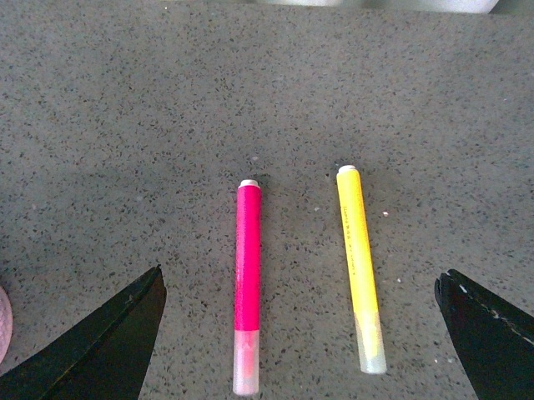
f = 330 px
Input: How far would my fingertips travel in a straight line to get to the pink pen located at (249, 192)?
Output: ~123 millimetres
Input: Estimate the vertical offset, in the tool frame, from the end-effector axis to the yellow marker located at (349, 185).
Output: 29 millimetres down
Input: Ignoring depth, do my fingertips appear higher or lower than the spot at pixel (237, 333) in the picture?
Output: higher
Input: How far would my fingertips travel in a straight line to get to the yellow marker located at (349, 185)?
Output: ~132 millimetres
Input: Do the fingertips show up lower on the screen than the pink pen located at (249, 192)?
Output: yes
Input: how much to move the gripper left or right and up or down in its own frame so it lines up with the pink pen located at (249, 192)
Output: 20 millimetres left, 33 millimetres down
